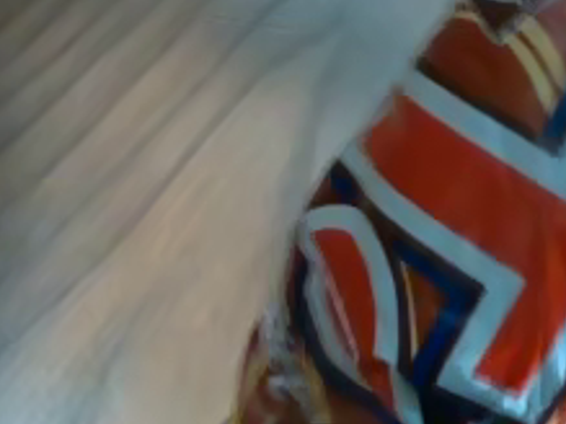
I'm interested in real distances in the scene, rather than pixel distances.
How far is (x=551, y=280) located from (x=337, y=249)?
0.074 ft

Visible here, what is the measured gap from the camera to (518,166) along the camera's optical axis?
8.0 cm

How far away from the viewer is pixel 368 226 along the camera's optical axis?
8.6cm

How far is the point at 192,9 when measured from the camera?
146 mm

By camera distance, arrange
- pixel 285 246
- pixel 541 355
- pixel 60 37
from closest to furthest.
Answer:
pixel 541 355 → pixel 60 37 → pixel 285 246

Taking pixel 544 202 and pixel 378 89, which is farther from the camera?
pixel 378 89

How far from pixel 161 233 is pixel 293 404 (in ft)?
0.218

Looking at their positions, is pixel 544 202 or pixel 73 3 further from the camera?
pixel 73 3

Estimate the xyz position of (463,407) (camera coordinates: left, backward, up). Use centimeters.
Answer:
(-1.7, -7.9, -1.8)

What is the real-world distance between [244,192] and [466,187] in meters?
0.094

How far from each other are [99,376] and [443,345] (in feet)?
0.270

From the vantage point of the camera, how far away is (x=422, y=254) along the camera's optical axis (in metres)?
0.082

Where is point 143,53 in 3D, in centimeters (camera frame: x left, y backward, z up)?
(2.1, -13.8, 2.5)

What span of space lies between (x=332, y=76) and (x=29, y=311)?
0.088m

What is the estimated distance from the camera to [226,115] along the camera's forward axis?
16.1cm

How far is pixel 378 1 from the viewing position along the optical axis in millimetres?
202

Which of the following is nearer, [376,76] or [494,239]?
[494,239]

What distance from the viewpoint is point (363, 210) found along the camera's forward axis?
0.087 metres

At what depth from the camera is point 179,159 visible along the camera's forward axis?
153 mm

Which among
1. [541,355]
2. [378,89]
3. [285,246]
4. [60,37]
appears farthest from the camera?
[378,89]

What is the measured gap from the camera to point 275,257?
0.618 ft

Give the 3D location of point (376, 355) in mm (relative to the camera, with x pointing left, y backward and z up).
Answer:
(-9, -83, -14)

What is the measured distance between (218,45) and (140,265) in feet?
0.132
